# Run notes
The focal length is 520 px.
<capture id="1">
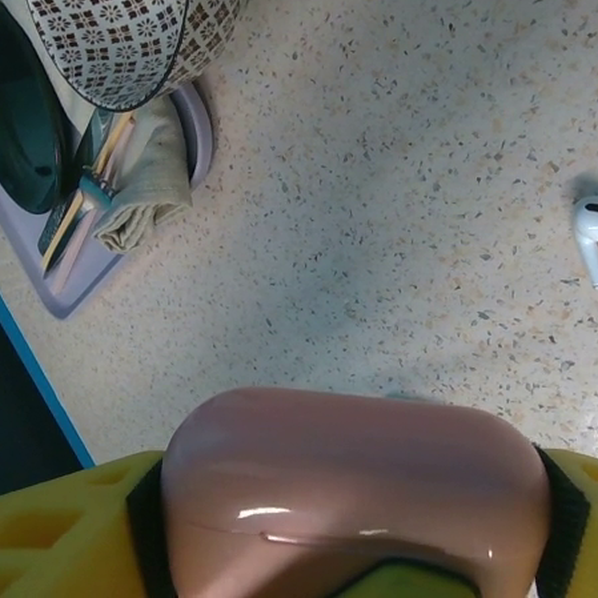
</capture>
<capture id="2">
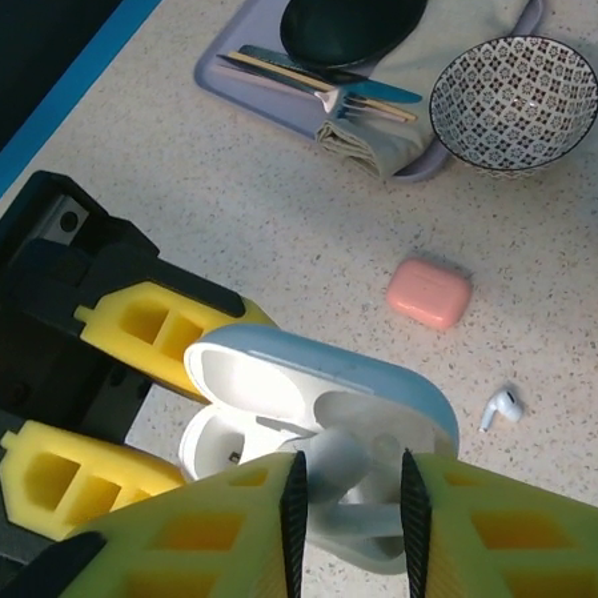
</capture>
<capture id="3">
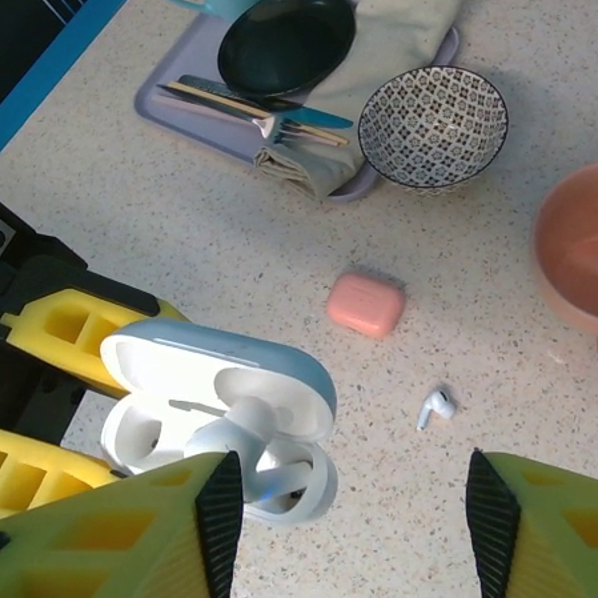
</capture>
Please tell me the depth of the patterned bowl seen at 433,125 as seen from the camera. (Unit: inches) ~18.2 inches
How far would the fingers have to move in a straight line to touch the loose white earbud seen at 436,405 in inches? ~11.8 inches
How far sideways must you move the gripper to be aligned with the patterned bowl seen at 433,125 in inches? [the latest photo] right 2.9 inches
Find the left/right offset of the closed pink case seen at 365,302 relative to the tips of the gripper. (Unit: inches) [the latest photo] right 0.5 inches
